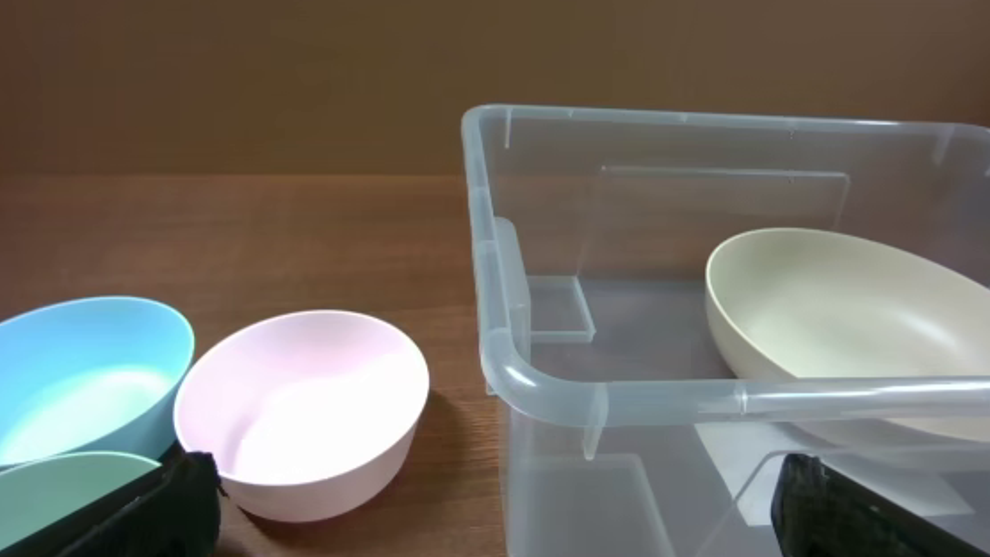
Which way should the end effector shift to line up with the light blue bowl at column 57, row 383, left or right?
Should be left.

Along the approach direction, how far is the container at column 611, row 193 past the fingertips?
32.4 cm more.

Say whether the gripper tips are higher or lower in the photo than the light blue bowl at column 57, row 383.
The gripper tips are lower in the photo.

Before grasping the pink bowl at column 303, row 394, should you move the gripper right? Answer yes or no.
no

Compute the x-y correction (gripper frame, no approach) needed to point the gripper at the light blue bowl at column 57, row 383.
Move the gripper 25.2 cm to the left and 12.6 cm down.

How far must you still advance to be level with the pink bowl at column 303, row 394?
19.6 cm forward.

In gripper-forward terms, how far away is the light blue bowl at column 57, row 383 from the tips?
Roughly 19.5 cm.

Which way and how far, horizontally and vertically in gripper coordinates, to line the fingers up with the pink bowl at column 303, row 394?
In gripper coordinates, pointing the fingers straight at the pink bowl at column 303, row 394 calls for a shift of 11.2 cm to the left and 13.3 cm down.

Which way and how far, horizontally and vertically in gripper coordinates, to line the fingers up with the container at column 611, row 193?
In the gripper frame, pointing the fingers straight at the container at column 611, row 193 calls for a shift of 7.9 cm to the right and 5.5 cm down.

